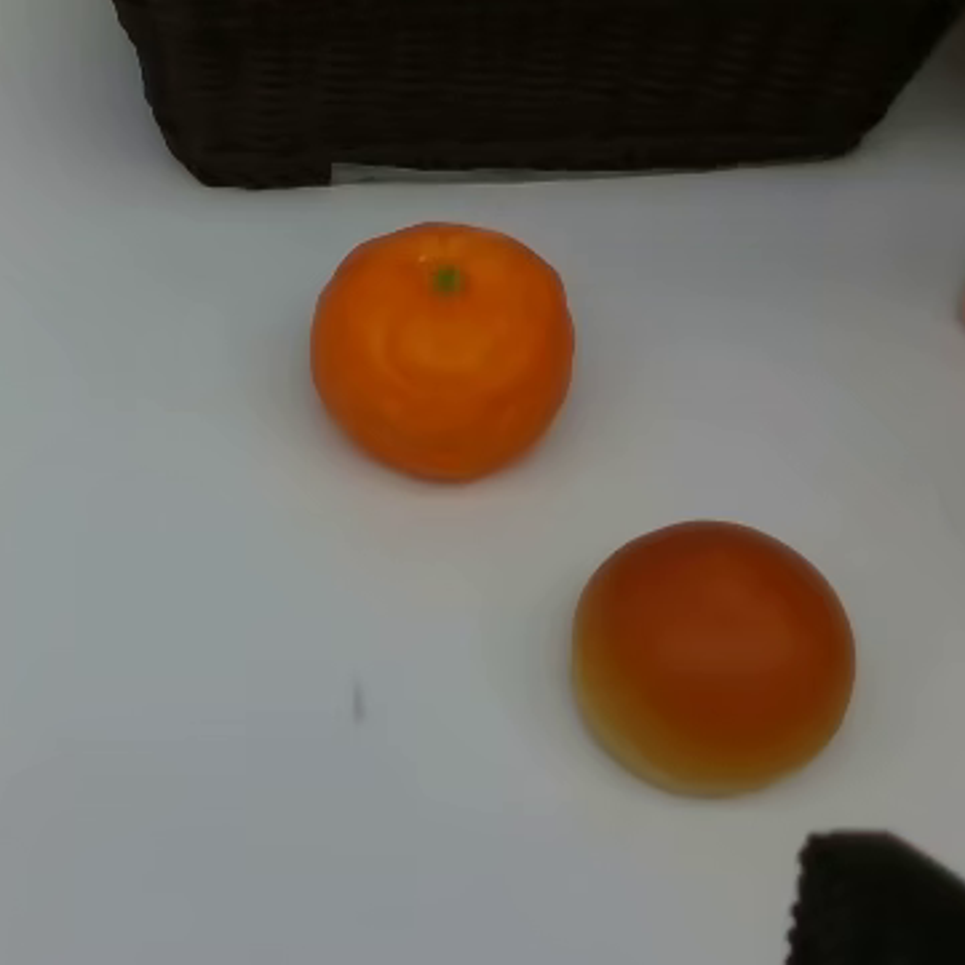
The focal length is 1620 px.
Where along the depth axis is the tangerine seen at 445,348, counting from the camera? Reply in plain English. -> It's roughly 41.1 cm from the lens.
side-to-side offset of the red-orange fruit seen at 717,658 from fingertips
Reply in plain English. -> Maybe 9.7 cm right.
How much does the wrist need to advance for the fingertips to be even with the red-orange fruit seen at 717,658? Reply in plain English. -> Roughly 21.0 cm ahead of the tips.
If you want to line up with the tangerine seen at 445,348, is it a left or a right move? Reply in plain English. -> Easy: right.
